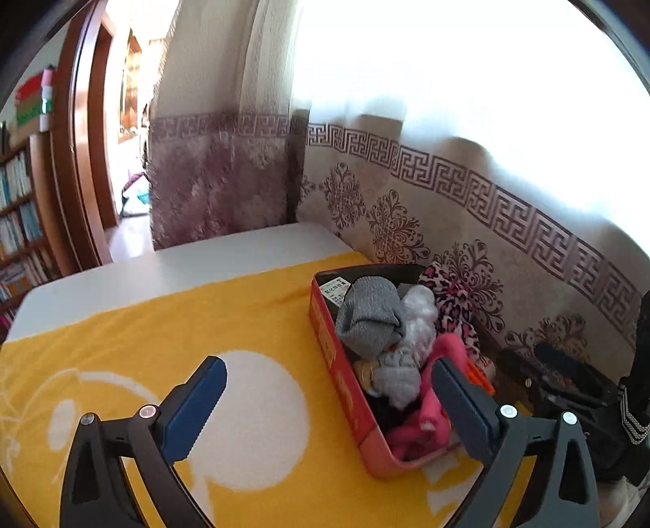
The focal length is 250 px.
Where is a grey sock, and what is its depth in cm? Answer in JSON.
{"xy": [369, 320], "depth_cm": 18.5}
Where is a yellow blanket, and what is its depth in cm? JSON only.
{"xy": [162, 325], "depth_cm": 27.0}
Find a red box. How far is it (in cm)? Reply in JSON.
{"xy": [345, 390], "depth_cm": 21.0}
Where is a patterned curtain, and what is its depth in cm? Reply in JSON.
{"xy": [487, 211], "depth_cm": 21.9}
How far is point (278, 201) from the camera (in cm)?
51.6
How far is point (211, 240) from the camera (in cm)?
46.3
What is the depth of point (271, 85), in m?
0.35
